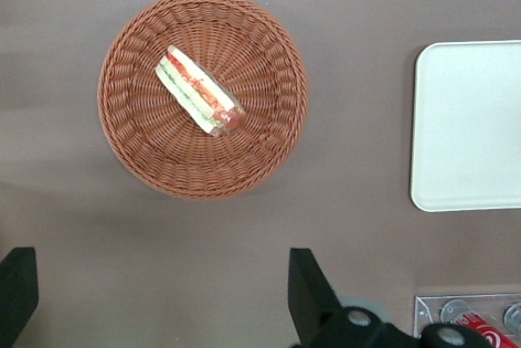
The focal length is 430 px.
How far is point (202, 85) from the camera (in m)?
0.550
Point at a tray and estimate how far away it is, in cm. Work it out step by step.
Position in the image: (480, 99)
Edge pixels: (479, 42), (479, 208)
Apparent span = 208 - 42 = 166 px
Real span ≈ 25.2 cm
Distance from the camera = focal length × real span / apparent span = 430 × 25.2 / 166 = 65.3 cm
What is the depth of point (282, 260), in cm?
68.7
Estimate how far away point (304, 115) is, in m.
0.570
